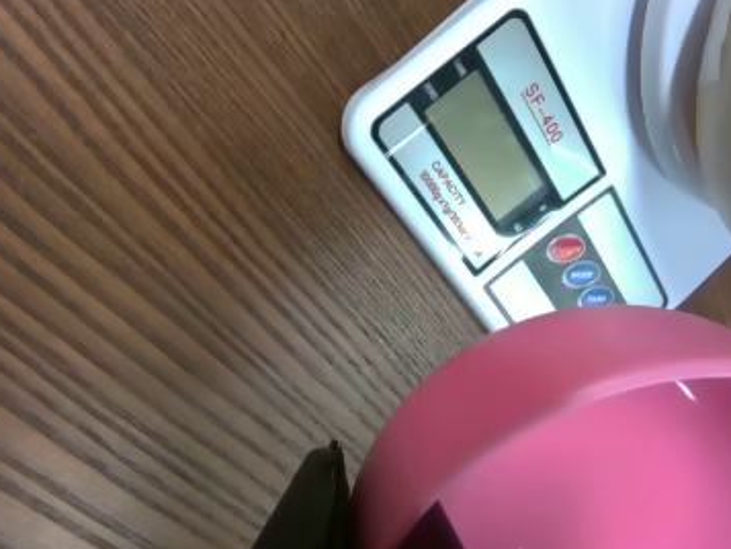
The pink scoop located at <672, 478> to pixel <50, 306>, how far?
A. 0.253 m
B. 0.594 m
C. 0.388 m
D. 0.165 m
D.
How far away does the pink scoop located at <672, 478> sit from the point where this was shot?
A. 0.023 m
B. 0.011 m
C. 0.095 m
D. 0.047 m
C.
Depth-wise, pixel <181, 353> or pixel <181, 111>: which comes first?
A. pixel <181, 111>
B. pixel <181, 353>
A.
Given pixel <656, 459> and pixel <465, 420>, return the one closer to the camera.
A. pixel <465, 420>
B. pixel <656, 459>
A.
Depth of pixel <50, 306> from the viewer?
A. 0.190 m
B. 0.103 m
A.
